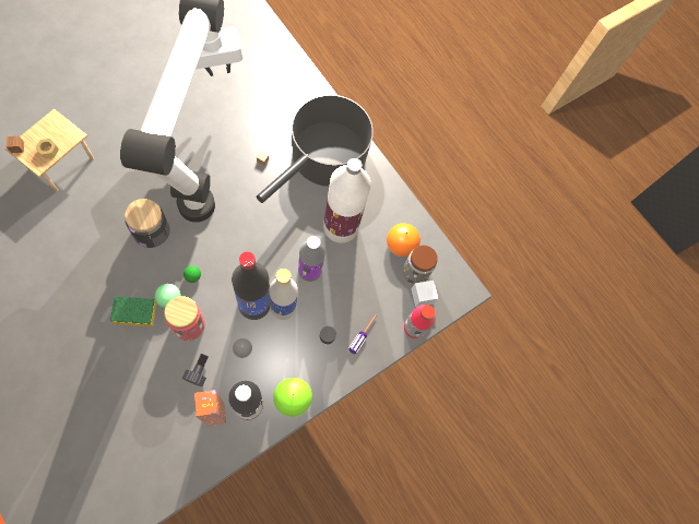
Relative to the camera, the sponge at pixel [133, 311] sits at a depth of 1.3m.
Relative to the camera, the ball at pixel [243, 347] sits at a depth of 1.3m.
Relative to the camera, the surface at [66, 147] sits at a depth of 1.4m.
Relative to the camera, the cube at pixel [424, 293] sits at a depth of 1.4m.
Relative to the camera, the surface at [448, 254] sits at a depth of 1.5m.
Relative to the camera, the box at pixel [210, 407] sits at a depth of 1.1m.
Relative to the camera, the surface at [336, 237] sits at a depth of 1.5m.
